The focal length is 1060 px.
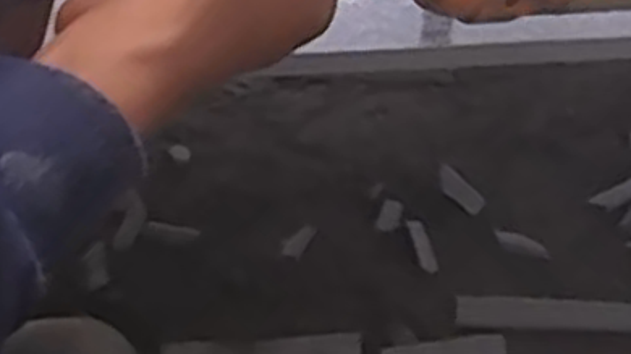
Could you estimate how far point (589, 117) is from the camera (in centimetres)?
78.4

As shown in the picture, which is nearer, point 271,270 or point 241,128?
point 271,270

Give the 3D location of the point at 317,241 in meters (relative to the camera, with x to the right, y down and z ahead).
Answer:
(0.002, 0.044, 0.713)

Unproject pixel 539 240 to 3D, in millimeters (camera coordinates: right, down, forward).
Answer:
(151, 43, 715)

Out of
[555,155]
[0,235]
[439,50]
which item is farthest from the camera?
[555,155]

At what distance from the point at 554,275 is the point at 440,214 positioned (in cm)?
8.8

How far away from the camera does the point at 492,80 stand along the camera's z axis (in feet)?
2.651

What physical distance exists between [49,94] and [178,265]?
1.316ft

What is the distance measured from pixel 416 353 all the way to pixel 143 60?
368 millimetres

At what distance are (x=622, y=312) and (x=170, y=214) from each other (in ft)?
1.014

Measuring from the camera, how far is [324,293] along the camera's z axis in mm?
688

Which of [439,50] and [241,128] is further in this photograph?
[241,128]

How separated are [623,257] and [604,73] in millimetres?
162

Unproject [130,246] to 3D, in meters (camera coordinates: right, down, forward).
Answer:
(-0.127, 0.048, 0.724)

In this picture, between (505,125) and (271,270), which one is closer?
(271,270)

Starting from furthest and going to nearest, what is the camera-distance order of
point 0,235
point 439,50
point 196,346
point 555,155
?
1. point 555,155
2. point 196,346
3. point 439,50
4. point 0,235

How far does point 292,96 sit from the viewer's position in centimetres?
80.6

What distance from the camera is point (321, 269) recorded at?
2.295 feet

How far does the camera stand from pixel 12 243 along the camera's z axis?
0.977 ft

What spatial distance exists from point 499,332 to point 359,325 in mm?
87

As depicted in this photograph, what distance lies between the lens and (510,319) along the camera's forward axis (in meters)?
0.673

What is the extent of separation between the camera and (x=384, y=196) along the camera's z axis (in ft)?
2.423

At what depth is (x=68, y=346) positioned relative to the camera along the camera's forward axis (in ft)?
2.034
